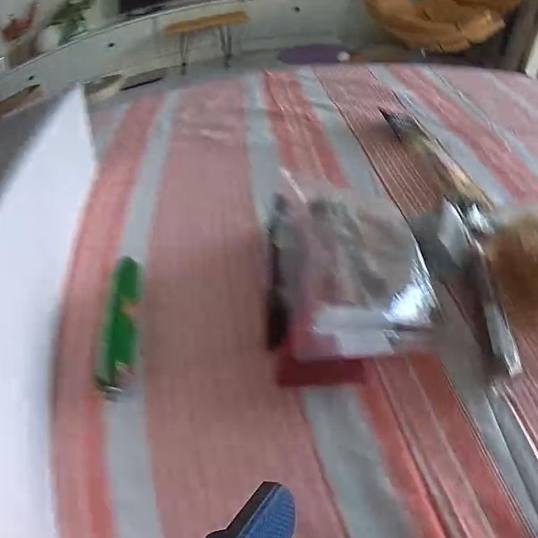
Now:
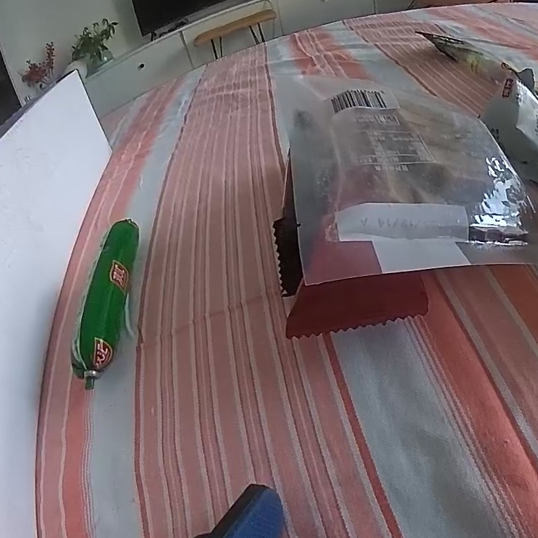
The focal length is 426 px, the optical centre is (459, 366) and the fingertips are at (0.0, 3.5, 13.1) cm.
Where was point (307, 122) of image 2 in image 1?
[288, 213]
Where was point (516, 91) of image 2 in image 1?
[442, 207]
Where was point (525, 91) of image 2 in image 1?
[448, 207]
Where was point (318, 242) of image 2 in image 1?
[300, 329]
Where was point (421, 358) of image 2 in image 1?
[356, 404]
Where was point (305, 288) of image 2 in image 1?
[290, 359]
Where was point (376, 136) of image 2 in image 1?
[340, 246]
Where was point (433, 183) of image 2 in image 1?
[375, 287]
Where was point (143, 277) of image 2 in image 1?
[145, 310]
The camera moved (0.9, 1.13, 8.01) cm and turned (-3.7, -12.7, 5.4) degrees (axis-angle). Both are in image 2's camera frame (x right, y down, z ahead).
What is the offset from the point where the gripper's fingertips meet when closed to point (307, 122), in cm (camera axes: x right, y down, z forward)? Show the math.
In image 1: (288, 213)
Lens distortion: too large to triangulate
Depth by eye ~ 14.5 cm
Right of the camera ~ -6.2 cm
Down from the camera ~ -10.0 cm
From the fingertips = (right, down, depth) - fingertips = (-6.2, -10.0, 14.5) - (0.0, 3.5, 13.1) = (-6.2, -13.5, 1.4) cm
Between the fingers? no
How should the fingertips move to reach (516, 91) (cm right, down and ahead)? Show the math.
In image 1: (442, 207)
Lens distortion: too large to triangulate
Depth by eye ~ 16.6 cm
Right of the camera ~ 2.6 cm
Down from the camera ~ -12.7 cm
From the fingertips = (right, down, depth) - fingertips = (2.6, -12.7, 16.6) - (0.0, 3.5, 13.1) = (2.6, -16.2, 3.5) cm
Between the fingers? no
